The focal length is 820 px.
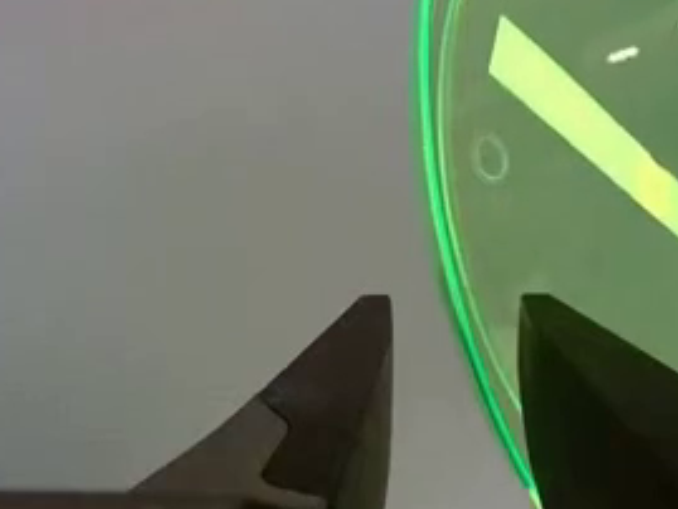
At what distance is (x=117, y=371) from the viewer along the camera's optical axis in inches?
8.60

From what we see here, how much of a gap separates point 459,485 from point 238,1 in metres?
0.186

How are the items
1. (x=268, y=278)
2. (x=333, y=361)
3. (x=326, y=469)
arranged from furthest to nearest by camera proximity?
1. (x=268, y=278)
2. (x=333, y=361)
3. (x=326, y=469)

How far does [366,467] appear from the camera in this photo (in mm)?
74

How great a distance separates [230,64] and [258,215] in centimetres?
4.6

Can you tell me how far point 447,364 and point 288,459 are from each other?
0.239 meters

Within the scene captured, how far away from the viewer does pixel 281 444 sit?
2.61 inches

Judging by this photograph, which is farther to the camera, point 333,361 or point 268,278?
point 268,278

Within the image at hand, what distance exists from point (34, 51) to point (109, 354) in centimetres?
7.9

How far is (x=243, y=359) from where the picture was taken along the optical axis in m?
0.243

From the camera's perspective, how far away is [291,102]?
254mm

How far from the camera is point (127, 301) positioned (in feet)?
0.722

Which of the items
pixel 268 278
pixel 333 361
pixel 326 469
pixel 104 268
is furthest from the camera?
pixel 268 278

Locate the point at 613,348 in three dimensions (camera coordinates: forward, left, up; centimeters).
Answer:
(8.7, -2.9, -1.0)

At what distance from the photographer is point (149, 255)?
0.736 feet

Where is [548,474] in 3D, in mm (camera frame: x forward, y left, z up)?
(91, -23, -24)

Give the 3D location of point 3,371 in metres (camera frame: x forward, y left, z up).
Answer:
(0.200, 0.080, -0.028)

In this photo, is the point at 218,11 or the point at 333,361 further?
the point at 218,11

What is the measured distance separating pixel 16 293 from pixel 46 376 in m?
0.022

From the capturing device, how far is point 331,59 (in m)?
0.264

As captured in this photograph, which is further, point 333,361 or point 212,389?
point 212,389

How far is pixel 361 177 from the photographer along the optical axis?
27.2cm

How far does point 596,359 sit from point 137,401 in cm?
16.2
